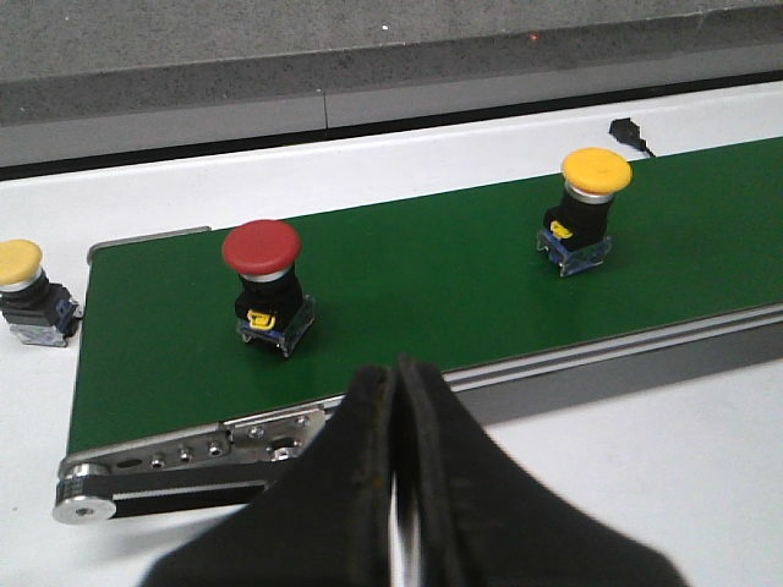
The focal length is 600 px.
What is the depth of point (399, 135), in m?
0.608
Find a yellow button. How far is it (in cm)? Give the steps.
Position in the image: (593, 170)
Endpoints: (563, 163), (630, 177)
Size in pixels = √((630 − 563)² + (177 − 163)²) = 68 px
True size ≈ 3.6 cm
Depth = focal length × true size ÷ size in pixels = 600 × 3.6 ÷ 68 = 31.8 cm
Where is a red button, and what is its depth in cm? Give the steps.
Position in the image: (259, 247)
Endpoints: (223, 247), (300, 247)
Size in pixels = 300 − 223 = 77 px
True size ≈ 3.8 cm
Depth = focal length × true size ÷ size in pixels = 600 × 3.8 ÷ 77 = 29.6 cm
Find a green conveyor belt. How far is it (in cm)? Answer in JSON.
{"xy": [438, 278], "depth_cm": 38.1}
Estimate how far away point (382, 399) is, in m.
0.102
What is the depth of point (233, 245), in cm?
29.9
